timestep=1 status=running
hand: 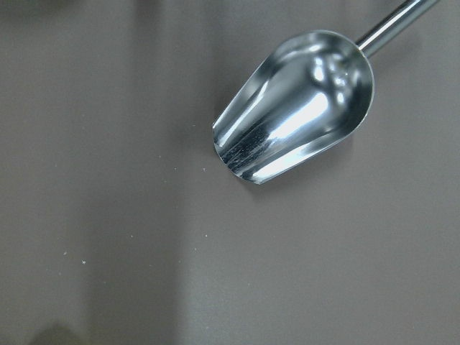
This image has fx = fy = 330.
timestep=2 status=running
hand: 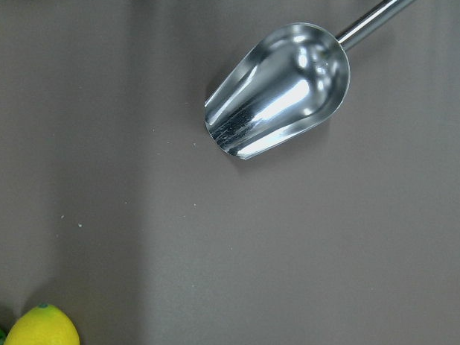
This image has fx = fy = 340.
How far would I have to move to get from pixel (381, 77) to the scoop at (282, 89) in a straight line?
about 0.118 meters
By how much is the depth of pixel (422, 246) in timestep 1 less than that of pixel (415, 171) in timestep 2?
0.060 meters
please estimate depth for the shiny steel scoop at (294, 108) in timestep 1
about 0.295 meters
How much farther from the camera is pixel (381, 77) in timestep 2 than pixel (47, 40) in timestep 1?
0.053 meters
